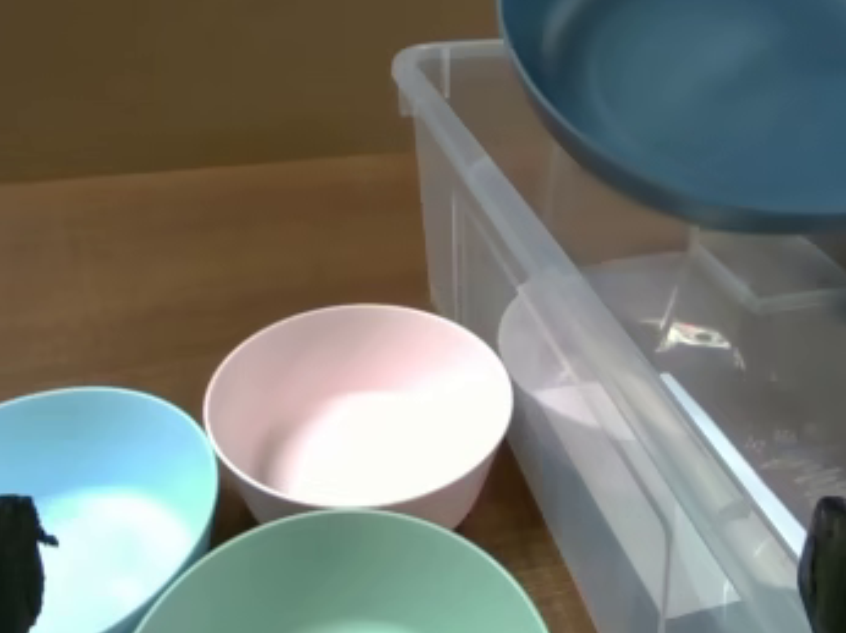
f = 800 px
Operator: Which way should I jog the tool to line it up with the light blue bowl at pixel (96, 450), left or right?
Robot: left
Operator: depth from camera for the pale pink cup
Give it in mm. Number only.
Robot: 357
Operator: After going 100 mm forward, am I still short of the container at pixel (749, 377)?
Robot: yep
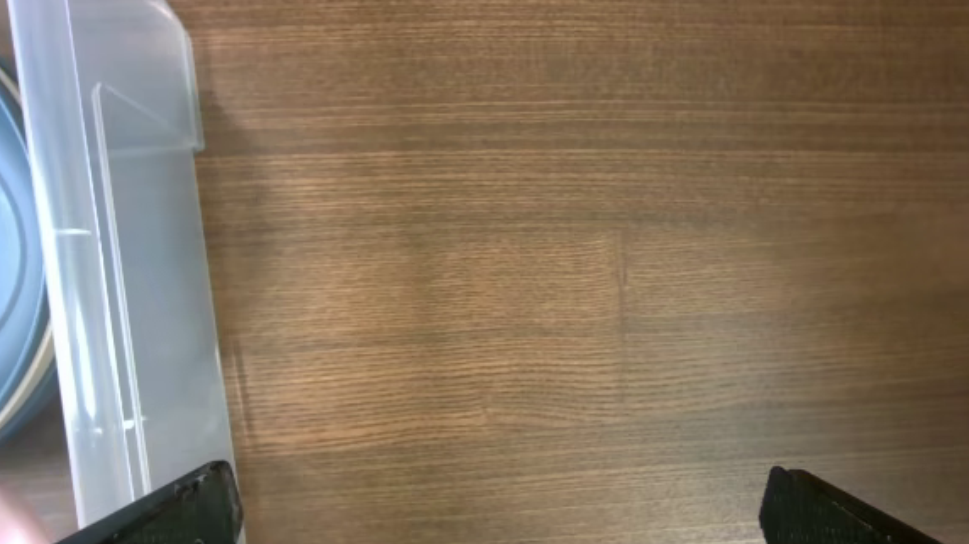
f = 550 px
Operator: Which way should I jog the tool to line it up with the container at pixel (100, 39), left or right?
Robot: left
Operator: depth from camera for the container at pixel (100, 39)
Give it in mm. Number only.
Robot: 165
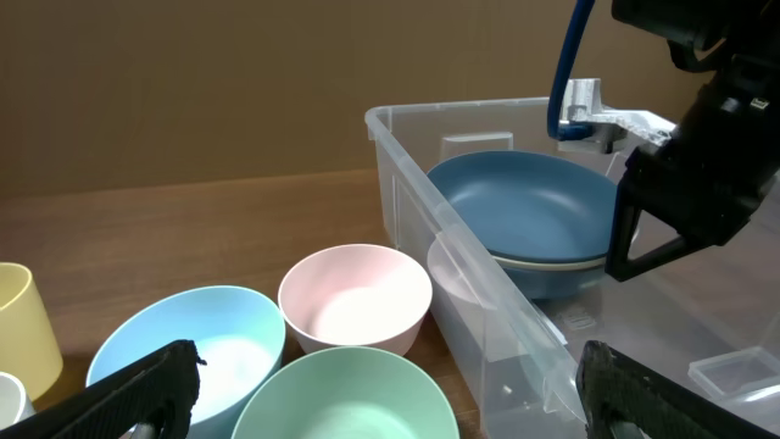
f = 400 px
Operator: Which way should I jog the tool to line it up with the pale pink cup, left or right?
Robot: left
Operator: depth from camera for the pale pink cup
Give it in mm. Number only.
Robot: 359
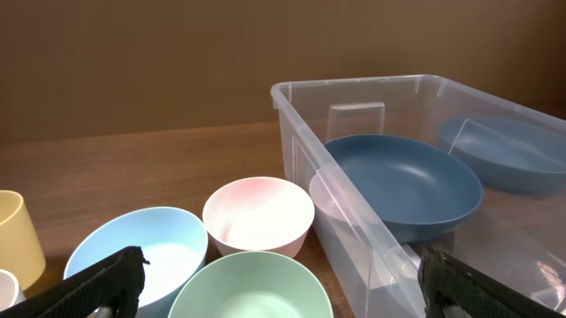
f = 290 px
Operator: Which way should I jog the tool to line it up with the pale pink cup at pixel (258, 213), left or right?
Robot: left
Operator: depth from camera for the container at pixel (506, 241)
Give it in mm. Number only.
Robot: 329
